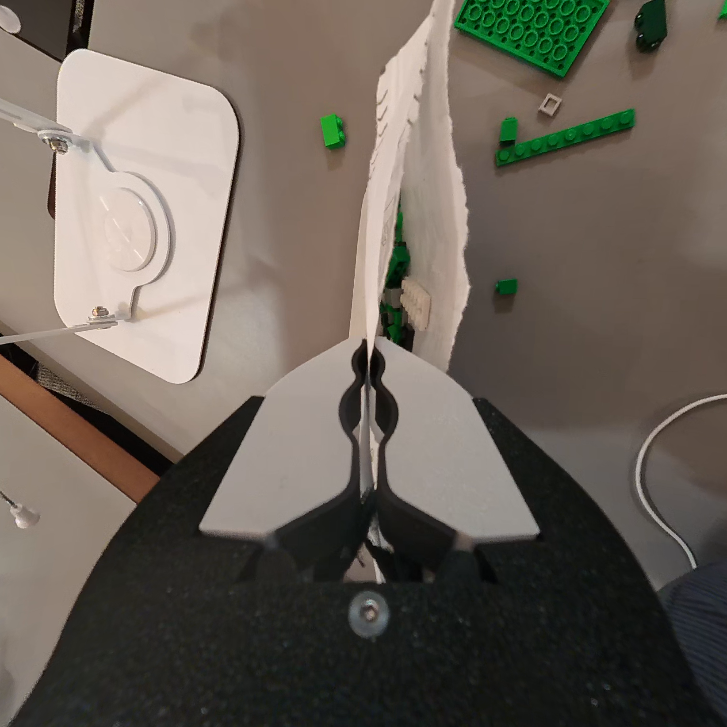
**Range to the surface at column 161, row 381 (mm)? Answer in JSON.**
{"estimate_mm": 326}

**Depth comparison between the torn paper bag at column 427, row 199 and the surface at column 189, row 230: which is farther? Answer in JSON.**
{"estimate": "surface at column 189, row 230"}

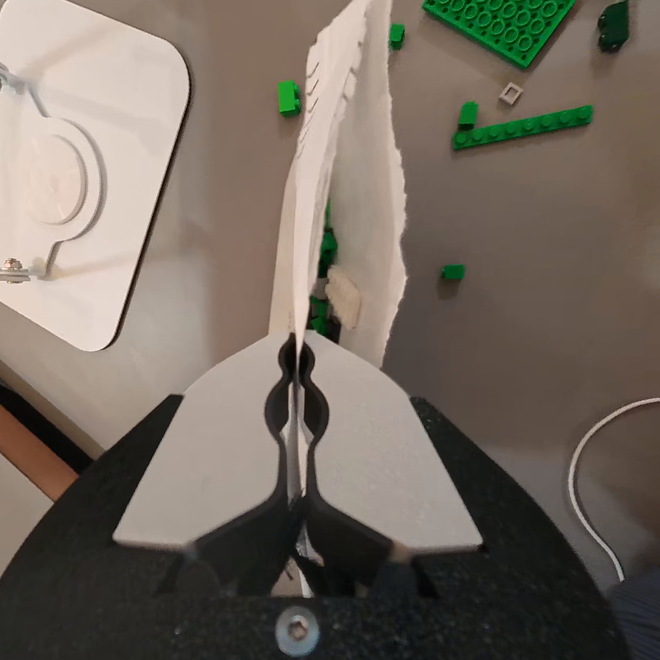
**Range to the white paper bag at column 361, row 181 (mm)? Answer in JSON.**
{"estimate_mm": 122}

**Depth comparison between the surface at column 495, row 187 and the white brick at column 343, row 293: which is farther? Answer in JSON.**
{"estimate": "surface at column 495, row 187"}

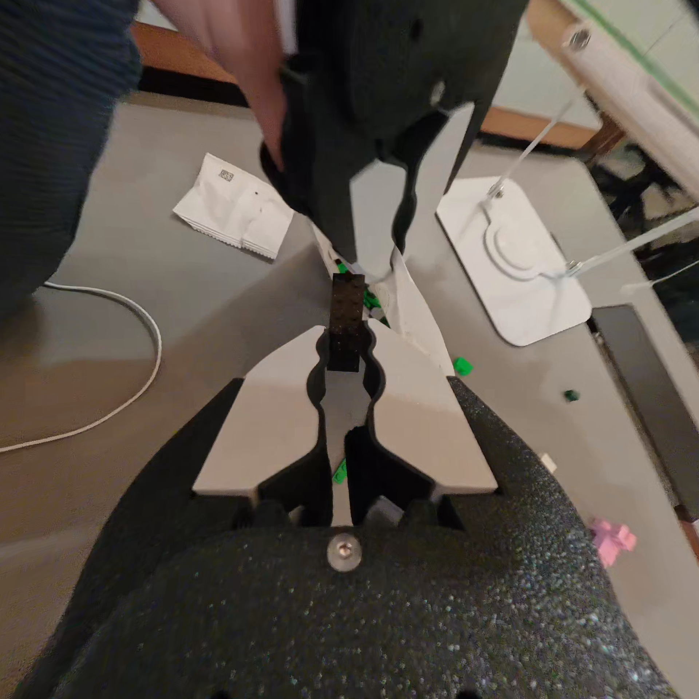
**Range to the black studded plate at column 346, row 314 (mm)? Answer in JSON.**
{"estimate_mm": 141}

**Depth comparison between the flat white packet at column 234, row 212 and the surface at column 245, row 474: which is farther? Answer in JSON.**
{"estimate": "flat white packet at column 234, row 212"}

